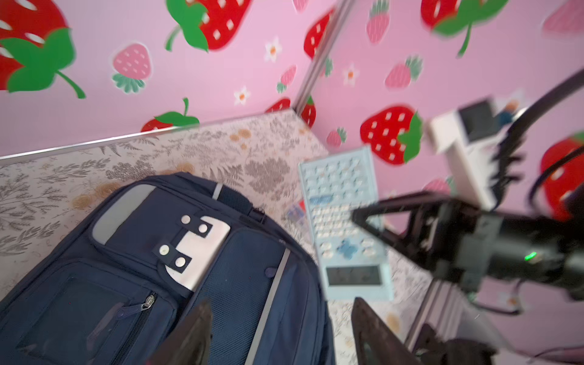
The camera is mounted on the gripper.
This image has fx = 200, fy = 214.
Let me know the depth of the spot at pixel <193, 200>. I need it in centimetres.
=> 37.9 cm.
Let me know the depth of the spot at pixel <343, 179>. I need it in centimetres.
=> 22.1 cm.
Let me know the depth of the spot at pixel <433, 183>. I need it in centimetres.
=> 58.2 cm.
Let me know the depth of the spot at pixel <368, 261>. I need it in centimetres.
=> 22.6 cm.
